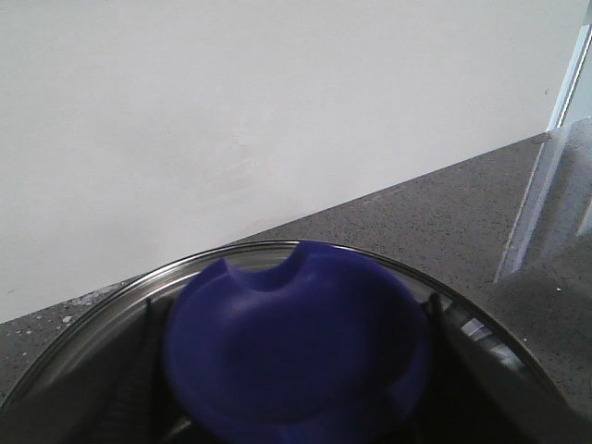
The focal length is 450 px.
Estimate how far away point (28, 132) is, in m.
0.306
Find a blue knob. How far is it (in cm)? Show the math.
Pixel: (305, 351)
Edges: (165, 342), (428, 342)
Size in the image = 428 − 165 = 263 px
Physical size ≈ 5.0 cm
Distance from the camera = focal length × physical size ÷ size in the image = 450 × 5.0 ÷ 263 = 8.6 cm
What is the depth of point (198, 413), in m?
0.077
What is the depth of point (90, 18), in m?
0.295
